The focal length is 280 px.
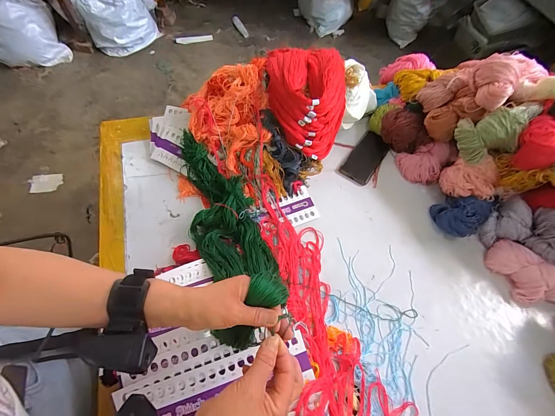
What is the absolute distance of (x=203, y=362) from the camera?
37.8cm

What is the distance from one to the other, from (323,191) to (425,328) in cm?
34.5

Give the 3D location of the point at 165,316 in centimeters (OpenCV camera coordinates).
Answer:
(-11.6, 11.3, 28.9)

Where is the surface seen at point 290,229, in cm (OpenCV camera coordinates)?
(2.8, 4.7, 59.3)

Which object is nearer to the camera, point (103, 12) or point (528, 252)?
point (528, 252)

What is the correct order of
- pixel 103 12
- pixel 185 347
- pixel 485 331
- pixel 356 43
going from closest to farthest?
pixel 185 347
pixel 485 331
pixel 103 12
pixel 356 43

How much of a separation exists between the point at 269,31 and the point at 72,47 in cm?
134.9

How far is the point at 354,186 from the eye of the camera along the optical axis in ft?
2.206

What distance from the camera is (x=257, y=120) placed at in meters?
0.631

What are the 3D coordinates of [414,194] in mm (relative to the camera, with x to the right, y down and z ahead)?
(335, -32, 676)

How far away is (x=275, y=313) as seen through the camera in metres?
0.311

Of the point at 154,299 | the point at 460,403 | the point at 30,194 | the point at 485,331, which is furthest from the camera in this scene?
the point at 30,194

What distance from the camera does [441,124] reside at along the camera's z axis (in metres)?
0.645

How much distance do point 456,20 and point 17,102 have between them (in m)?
3.035

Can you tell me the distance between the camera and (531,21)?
196.3 centimetres

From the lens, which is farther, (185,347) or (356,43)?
(356,43)

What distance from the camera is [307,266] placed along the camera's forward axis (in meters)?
0.559

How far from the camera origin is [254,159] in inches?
24.31

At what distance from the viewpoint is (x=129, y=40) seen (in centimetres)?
181.5

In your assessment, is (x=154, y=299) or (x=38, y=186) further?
(x=38, y=186)

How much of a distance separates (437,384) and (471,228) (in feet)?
0.998

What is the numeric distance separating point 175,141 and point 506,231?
0.758 m

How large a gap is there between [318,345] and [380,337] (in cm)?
12.7
